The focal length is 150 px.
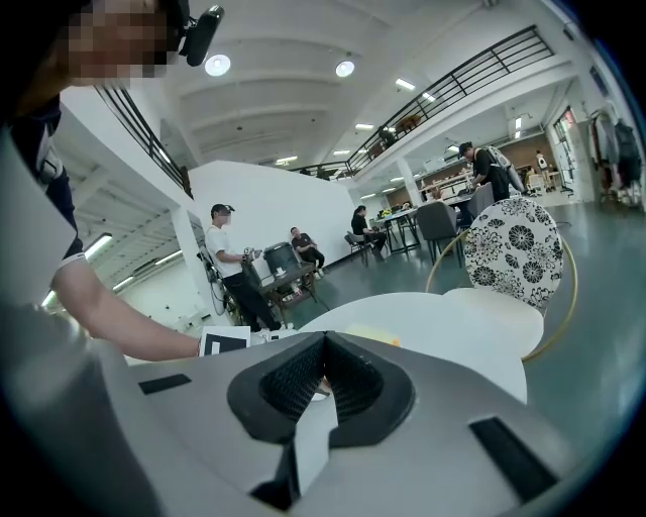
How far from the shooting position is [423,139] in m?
3.091

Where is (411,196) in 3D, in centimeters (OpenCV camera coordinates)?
(279.9, -196.7, 435.3)

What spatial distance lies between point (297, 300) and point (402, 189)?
21.952ft

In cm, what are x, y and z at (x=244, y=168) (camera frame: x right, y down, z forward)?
(-190.3, -213.1, 310.2)

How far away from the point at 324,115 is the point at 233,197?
15.376ft

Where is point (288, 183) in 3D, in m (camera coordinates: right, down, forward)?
(-0.890, -1.816, 3.475)

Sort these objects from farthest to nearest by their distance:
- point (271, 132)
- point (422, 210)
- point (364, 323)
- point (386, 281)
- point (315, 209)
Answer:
point (271, 132)
point (315, 209)
point (386, 281)
point (422, 210)
point (364, 323)

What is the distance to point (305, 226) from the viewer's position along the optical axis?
11.744ft

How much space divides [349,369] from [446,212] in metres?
1.778

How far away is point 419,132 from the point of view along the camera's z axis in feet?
9.986

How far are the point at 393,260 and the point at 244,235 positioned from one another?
307.6cm

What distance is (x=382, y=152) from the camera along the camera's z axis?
4.419 m

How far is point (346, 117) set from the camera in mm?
4430

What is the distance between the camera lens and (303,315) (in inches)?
78.43

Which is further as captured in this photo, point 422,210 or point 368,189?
point 368,189

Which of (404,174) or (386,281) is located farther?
(404,174)

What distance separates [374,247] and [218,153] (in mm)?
6314

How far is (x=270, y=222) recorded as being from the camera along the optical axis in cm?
328.2

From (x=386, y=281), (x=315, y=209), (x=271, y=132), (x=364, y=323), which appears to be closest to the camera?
(x=364, y=323)

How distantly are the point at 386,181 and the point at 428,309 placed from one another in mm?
6762

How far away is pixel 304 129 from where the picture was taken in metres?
4.881

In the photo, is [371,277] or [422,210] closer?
[422,210]

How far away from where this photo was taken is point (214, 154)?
4301mm
